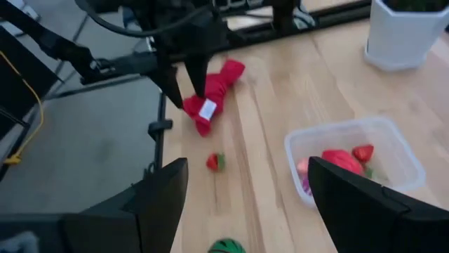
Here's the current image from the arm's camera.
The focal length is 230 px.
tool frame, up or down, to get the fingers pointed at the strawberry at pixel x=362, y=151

down

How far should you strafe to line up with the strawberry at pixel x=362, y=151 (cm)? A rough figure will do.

right 23 centimeters

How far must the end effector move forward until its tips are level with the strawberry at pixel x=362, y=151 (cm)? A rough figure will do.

26 centimeters

